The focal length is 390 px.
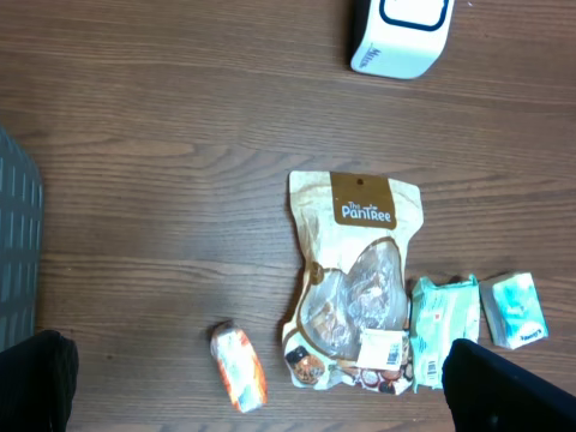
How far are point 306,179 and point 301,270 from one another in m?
0.098

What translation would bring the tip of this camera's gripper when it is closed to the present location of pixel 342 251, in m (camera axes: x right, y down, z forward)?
(0.062, 0.001, 0.298)

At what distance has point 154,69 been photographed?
41.0cm

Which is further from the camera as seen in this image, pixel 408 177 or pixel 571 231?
pixel 571 231

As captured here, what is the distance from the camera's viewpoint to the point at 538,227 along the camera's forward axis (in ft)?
1.620

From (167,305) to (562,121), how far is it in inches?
20.89

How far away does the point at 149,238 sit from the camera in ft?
1.278

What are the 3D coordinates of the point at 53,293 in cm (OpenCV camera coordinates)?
(-23.0, 7.6, 36.3)

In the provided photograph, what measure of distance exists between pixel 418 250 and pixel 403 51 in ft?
0.711

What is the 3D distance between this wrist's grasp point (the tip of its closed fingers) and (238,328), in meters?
0.282

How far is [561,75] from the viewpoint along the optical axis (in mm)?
527

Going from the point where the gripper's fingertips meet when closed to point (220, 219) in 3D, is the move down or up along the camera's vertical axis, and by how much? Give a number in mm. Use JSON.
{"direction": "up", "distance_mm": 31}

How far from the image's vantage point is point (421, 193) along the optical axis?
18.25 inches

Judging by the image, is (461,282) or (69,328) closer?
(69,328)

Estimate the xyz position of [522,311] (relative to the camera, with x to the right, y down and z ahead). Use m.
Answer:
(0.254, 0.104, 0.443)

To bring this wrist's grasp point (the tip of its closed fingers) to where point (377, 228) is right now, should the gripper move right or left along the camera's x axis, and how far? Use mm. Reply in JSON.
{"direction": "right", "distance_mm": 99}

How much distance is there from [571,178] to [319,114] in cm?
33.2

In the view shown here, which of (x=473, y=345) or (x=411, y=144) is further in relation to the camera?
(x=411, y=144)

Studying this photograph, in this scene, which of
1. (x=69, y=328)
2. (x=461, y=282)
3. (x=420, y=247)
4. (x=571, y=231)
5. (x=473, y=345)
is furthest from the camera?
(x=571, y=231)

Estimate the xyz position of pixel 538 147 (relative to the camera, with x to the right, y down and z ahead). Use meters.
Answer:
(0.310, -0.086, 0.507)

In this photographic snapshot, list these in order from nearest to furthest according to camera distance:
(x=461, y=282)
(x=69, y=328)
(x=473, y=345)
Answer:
1. (x=473, y=345)
2. (x=69, y=328)
3. (x=461, y=282)

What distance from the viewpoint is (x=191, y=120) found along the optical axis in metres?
0.413

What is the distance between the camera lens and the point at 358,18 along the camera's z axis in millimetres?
447

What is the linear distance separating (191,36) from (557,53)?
0.467m

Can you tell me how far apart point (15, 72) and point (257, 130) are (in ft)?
0.845

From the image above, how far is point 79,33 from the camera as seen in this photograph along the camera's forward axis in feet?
1.300

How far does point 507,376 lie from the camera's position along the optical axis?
77mm
